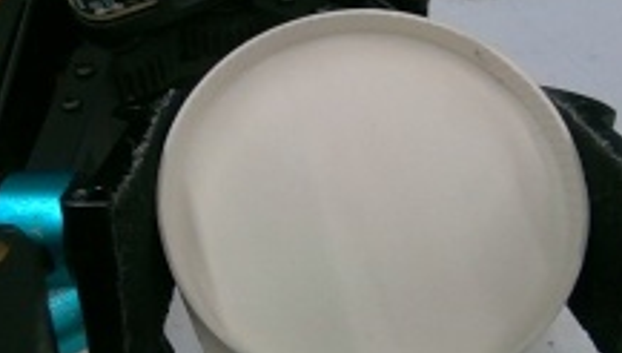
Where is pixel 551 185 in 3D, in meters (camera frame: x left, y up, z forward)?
(-0.031, -0.001, 0.082)

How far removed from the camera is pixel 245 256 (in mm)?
78

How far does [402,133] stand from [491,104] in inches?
0.55

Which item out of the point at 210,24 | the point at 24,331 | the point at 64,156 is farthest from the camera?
the point at 210,24

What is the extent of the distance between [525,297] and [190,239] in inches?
1.65

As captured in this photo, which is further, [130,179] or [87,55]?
[87,55]

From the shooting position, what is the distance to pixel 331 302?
0.076 meters

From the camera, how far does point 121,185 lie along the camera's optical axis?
74 mm

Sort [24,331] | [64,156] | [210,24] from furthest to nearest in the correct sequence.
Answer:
[210,24] → [64,156] → [24,331]

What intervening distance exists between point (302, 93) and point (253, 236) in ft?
0.071

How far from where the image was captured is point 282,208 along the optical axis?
0.080 m

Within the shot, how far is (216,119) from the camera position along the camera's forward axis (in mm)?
86

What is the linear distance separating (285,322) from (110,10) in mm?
102

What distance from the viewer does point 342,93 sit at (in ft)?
0.284

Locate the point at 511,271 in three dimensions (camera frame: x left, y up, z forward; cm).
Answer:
(-2.5, -1.2, 7.7)

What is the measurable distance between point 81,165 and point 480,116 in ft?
0.281

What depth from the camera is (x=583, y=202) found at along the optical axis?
0.080m

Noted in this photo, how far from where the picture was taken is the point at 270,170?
0.083 m

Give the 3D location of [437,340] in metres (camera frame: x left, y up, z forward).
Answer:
(-0.015, -0.019, 0.074)

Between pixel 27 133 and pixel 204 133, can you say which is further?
pixel 27 133

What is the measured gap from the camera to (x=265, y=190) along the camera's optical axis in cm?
8.1

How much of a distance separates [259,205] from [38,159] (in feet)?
0.238

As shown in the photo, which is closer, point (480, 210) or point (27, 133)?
point (480, 210)
